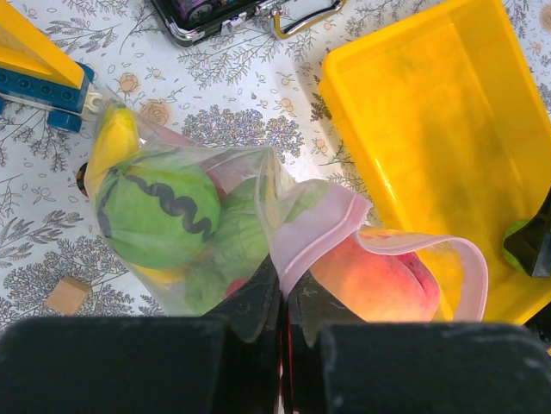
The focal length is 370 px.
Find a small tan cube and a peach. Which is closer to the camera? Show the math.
Small tan cube: pixel (71, 291), depth: about 32.8 cm
Peach: pixel (408, 292), depth: about 18.7 cm
Compare the depths: 18.7 < 32.8
Closer: peach
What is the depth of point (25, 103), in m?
0.33
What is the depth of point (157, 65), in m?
0.38
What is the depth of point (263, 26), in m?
0.41
